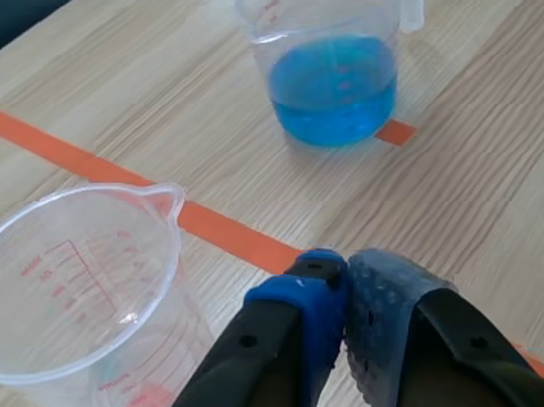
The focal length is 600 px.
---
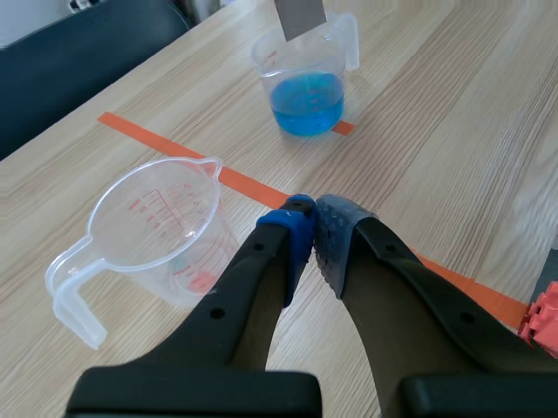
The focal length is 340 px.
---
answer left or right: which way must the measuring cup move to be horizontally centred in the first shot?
right

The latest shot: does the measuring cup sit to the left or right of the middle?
left

